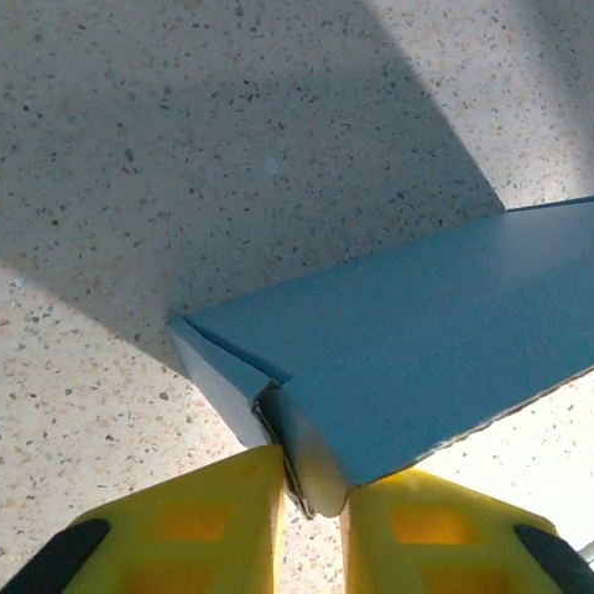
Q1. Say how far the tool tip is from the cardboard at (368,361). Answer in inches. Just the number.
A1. 1.0

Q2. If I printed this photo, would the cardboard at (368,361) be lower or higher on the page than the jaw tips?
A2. higher

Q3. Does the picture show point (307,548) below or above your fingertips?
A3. below

